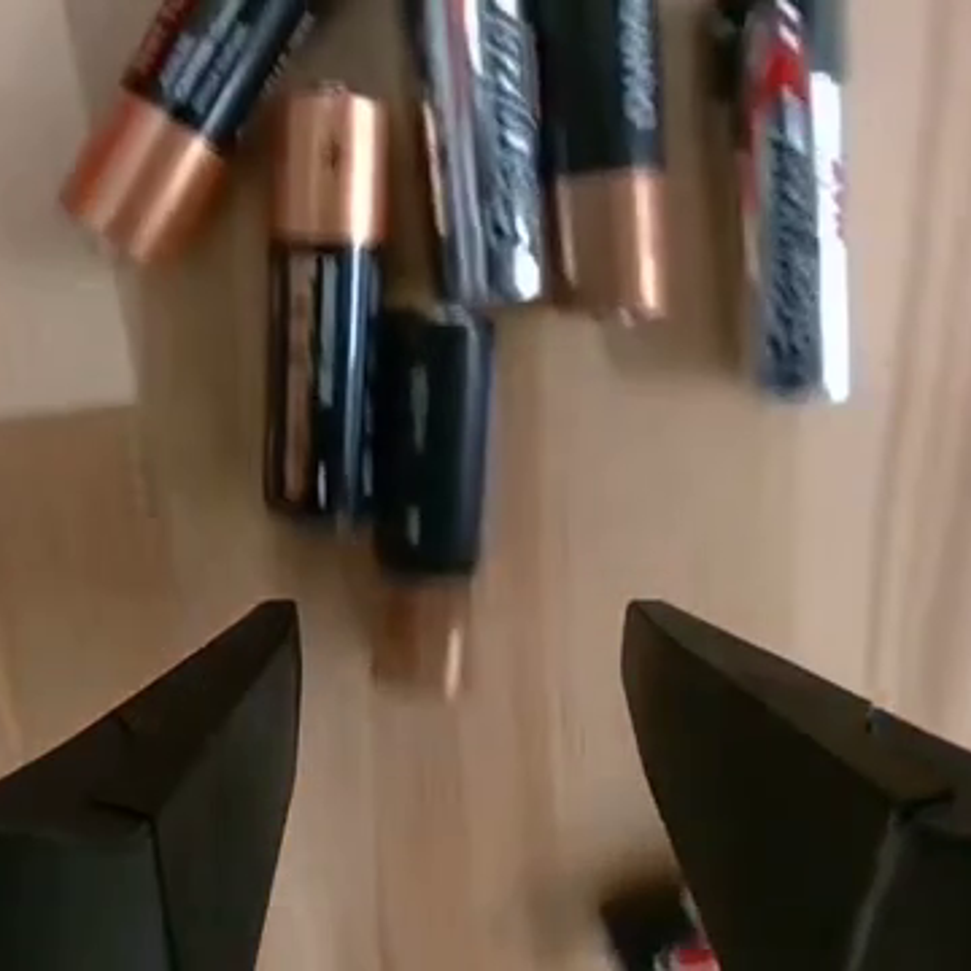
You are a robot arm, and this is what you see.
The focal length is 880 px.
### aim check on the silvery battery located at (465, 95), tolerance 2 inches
no

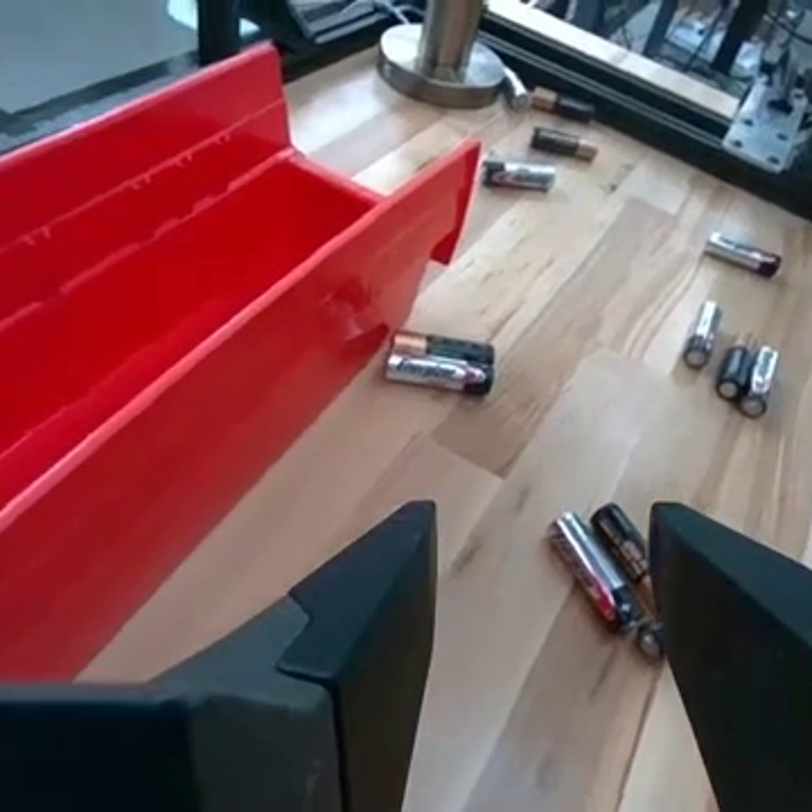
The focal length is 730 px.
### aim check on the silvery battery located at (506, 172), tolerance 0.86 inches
no

